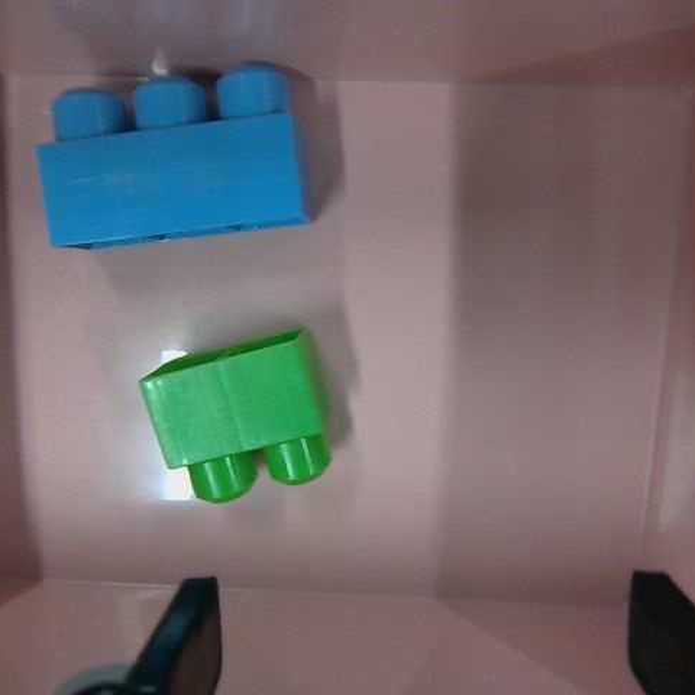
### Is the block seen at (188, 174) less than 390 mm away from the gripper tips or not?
Yes.

